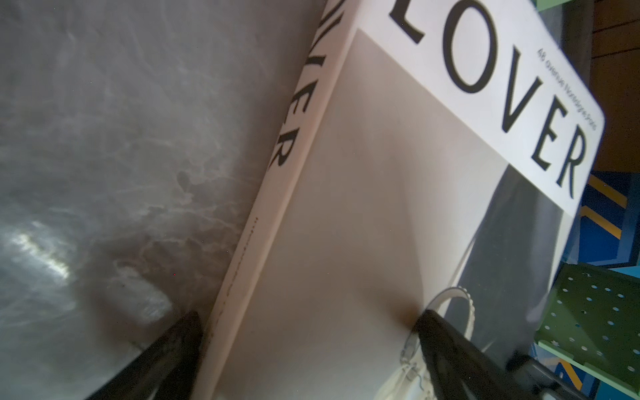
Between the spot at (428, 27) and the spot at (290, 86), the one more in the foreground is the spot at (428, 27).
Between the spot at (479, 245) and the spot at (187, 388), the one that comes first in depth is the spot at (187, 388).
From the viewpoint of this photo, the spot at (491, 99) is 9.1 centimeters away.
The range from the camera to the spot at (444, 147) is 8.5 centimeters.
The real-world distance between the spot at (491, 99) and the spot at (428, 27) is approximately 4.1 centimeters.
